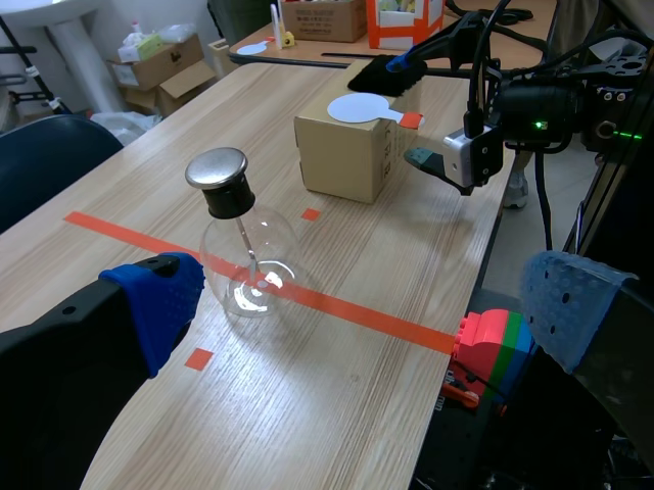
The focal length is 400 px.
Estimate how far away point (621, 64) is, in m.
0.314
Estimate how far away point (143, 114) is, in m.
2.231
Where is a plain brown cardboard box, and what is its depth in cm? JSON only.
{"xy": [141, 76], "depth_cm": 202.6}
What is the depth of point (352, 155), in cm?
45.9
